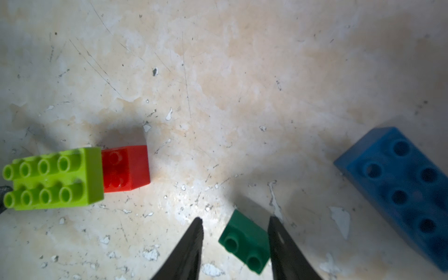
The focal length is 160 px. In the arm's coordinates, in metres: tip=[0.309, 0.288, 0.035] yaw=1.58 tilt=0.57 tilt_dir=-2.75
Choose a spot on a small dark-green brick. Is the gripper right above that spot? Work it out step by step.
Small dark-green brick: pixel (244, 245)
Where the gripper would land: (234, 221)
Error right in the image ≈ 0.008 m
Error up in the image ≈ -0.011 m
Image right, in the arm's axes = (cos(yaw), sin(yaw)) = (cos(1.58), sin(1.58)) = (-0.009, 1.000)
Image up, in the arm's axes = (-sin(yaw), cos(yaw)) = (-1.000, -0.009)
Move = error right × image right + error up × image up = 0.008 × (-0.009, 1.000) + (-0.011) × (-1.000, -0.009) = (0.011, 0.008) m
Target = tip + move = (0.309, 0.288) + (0.011, 0.008) = (0.320, 0.296) m
Length of the move = √(0.011² + 0.008²) = 0.014 m
Lined up (within 0.02 m)? 0.014 < 0.02, so yes
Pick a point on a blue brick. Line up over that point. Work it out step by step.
Blue brick: pixel (400, 184)
Where the gripper would land: (234, 221)
Error right in the image ≈ 0.087 m
Error up in the image ≈ 0.028 m
Image right, in the arm's axes = (cos(yaw), sin(yaw)) = (cos(1.58), sin(1.58)) = (-0.009, 1.000)
Image up, in the arm's axes = (-sin(yaw), cos(yaw)) = (-1.000, -0.009)
Move = error right × image right + error up × image up = 0.087 × (-0.009, 1.000) + 0.028 × (-1.000, -0.009) = (-0.029, 0.087) m
Target = tip + move = (0.309, 0.288) + (-0.029, 0.087) = (0.280, 0.375) m
Length of the move = √((-0.029)² + 0.087²) = 0.092 m
Already lined up (within 0.02 m)? 0.092 ≥ 0.02, so no
